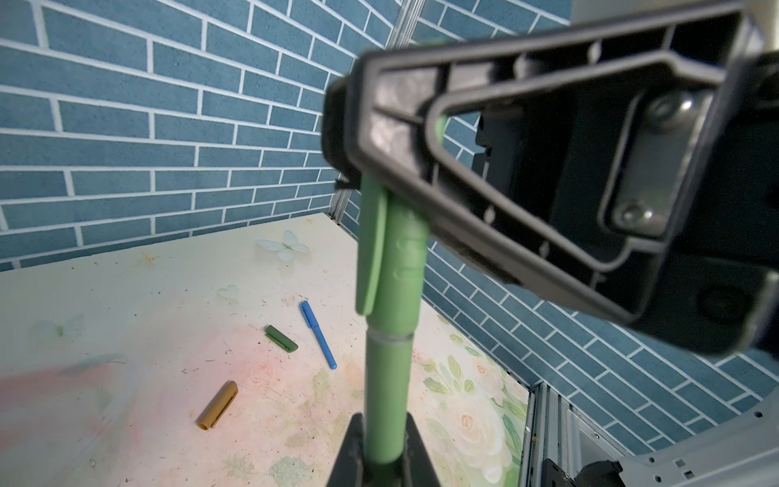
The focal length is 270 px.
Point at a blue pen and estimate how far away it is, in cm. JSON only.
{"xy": [309, 317], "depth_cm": 50.3}
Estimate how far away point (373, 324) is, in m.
0.064
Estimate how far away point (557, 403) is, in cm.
65.4
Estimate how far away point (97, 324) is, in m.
0.354
